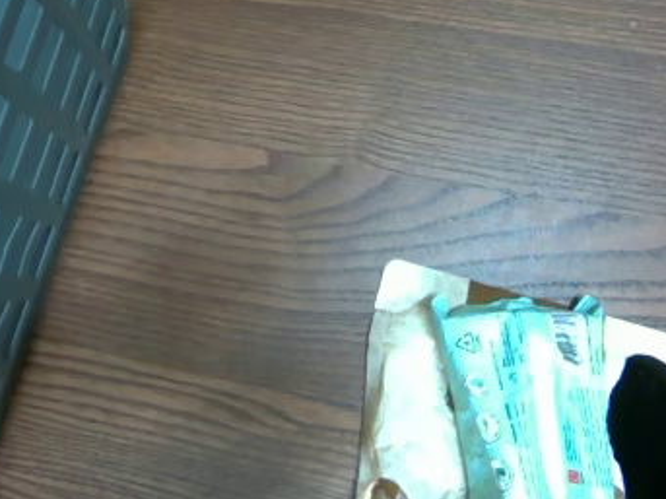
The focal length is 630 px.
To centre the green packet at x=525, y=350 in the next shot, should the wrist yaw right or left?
right
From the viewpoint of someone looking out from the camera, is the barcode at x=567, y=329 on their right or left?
right
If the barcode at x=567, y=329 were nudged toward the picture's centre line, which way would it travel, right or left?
left
